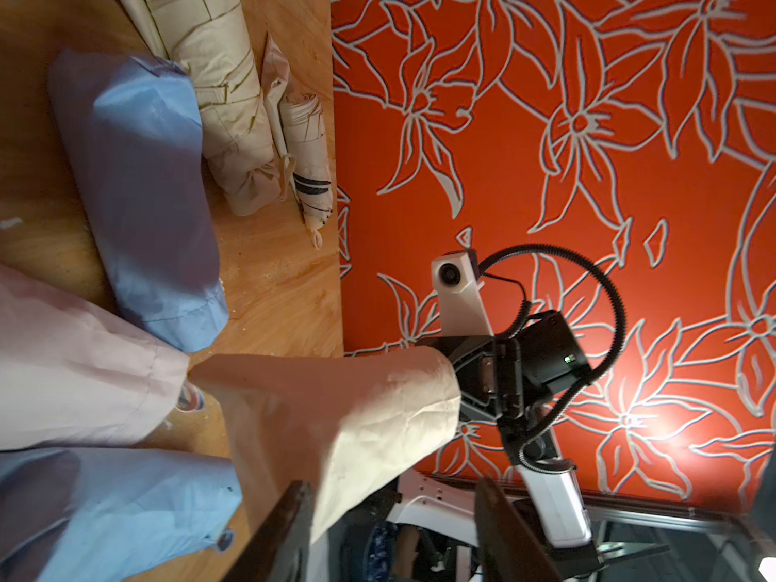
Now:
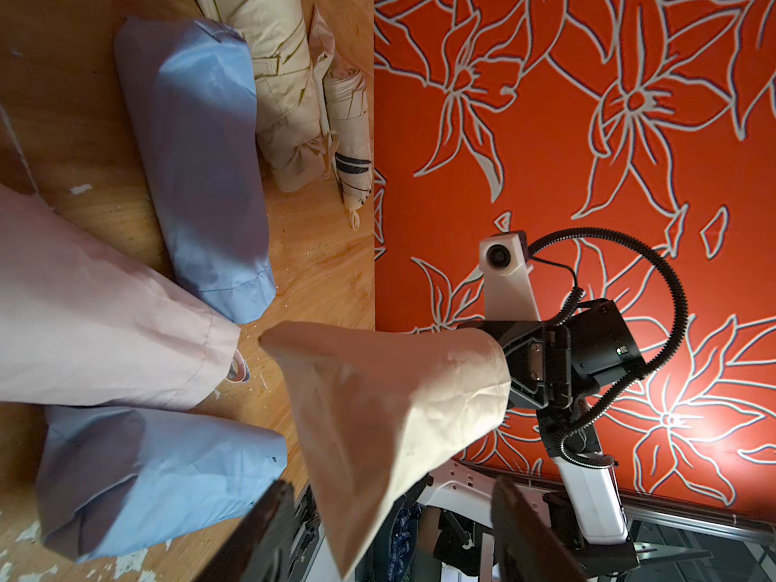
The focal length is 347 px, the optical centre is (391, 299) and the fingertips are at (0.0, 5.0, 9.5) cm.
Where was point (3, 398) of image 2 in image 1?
out of view
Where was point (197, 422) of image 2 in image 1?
[140, 457]
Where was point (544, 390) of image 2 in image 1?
[496, 402]
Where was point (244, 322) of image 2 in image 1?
[193, 350]
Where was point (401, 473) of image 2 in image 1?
[332, 497]
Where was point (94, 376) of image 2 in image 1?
[21, 418]
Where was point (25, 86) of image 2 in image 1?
out of view
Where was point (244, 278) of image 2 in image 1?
[192, 306]
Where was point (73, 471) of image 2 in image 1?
out of view
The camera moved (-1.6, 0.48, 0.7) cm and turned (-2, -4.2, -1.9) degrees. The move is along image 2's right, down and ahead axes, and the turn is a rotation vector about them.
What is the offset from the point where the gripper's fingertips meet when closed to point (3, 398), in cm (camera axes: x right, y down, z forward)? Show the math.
In image 1: out of view, so can't triangulate
Depth by eye: about 12.4 cm
Right of the camera: about -13.9 cm
Down from the camera: about 3.3 cm
From the fingertips = (right, down, depth) - fingertips = (-13.9, 3.3, 12.4) - (0.0, 5.0, 9.5) = (-13.9, -1.7, 2.9) cm
Is that point where the fingertips would close? no
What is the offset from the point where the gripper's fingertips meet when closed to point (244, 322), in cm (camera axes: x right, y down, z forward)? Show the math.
In image 1: (193, 350)
Lens distortion: small
Without the rotation = (193, 350) rotated by (2, 4.2, 1.9) degrees = (225, 330)
Shift in x = 225 - 244 = -19 px
Pixels from centre = 225 - 391 = -166 px
Depth = (focal length * move right - pixels from centre * move ahead) / shift = (347 * (-1.6) - (-166) * 0.7) / (-19) = (-555.2 - (-116.2)) / (-19) = -439 / (-19) = 23.1 cm
Right of the camera = (x - centre x) * depth / focal length = (244 - 391) * 23.1 / 347 = -9.8 cm
Down from the camera = (y - centre y) * depth / focal length = (322 - 299) * 23.1 / 347 = 1.5 cm
From the fingertips = (right, down, depth) - fingertips = (-9.8, 1.5, 23.1) - (0.0, 5.0, 9.5) = (-9.8, -3.5, 13.6) cm
Is that point where the fingertips would close? no
